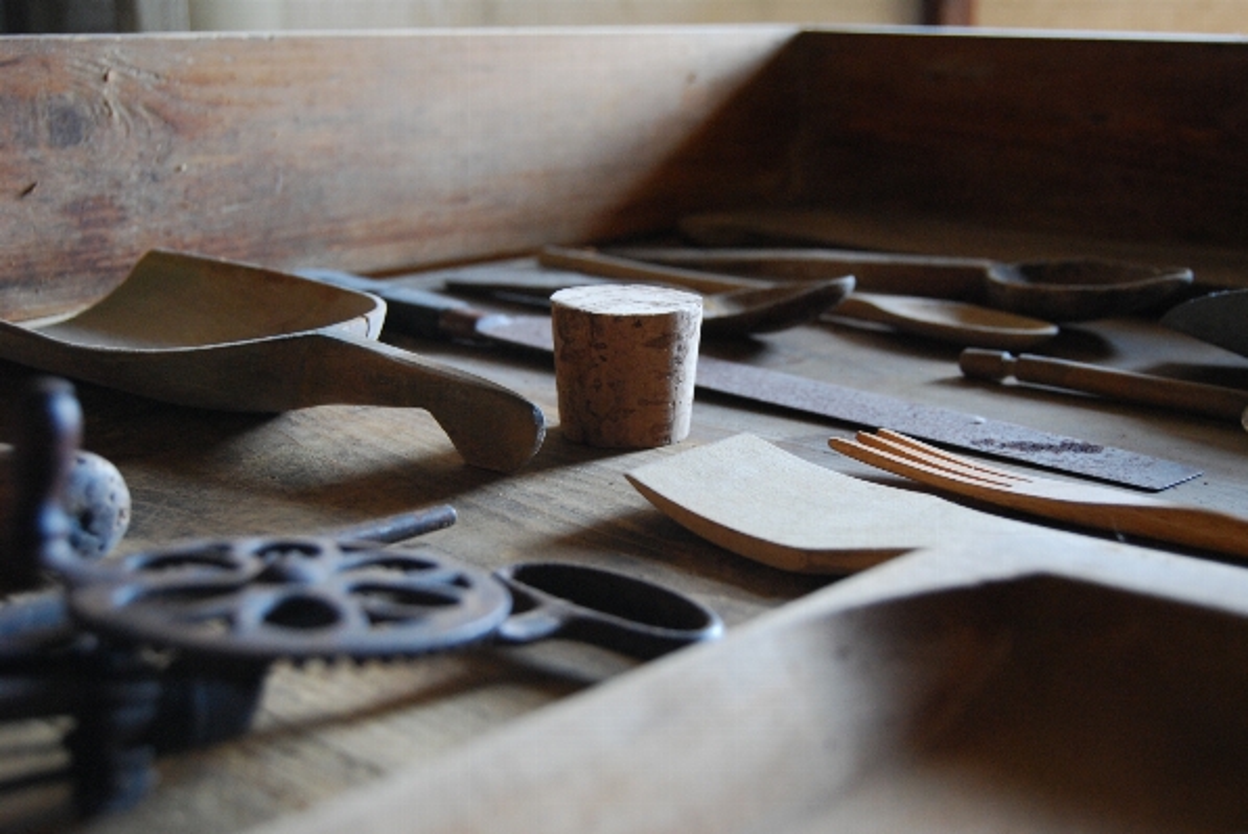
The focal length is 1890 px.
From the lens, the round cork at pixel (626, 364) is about 551mm away.
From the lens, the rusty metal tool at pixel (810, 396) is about 607mm away.
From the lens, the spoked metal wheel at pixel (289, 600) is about 383mm away.
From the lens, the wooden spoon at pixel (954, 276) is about 756mm away.
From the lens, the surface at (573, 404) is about 561mm away.
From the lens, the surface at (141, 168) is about 692mm away.
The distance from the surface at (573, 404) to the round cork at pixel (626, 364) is 22mm.
